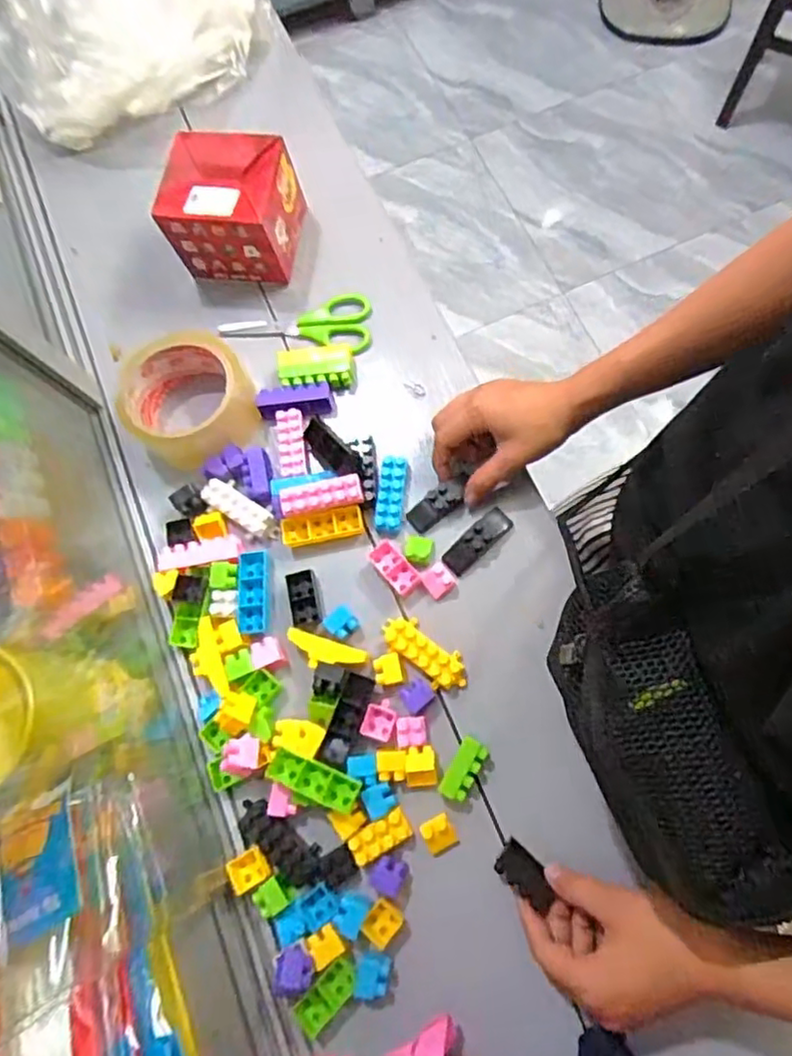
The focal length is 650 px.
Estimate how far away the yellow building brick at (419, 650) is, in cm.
46.5
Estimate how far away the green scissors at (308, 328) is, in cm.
56.7
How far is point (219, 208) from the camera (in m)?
0.518
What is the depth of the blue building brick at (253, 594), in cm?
48.0
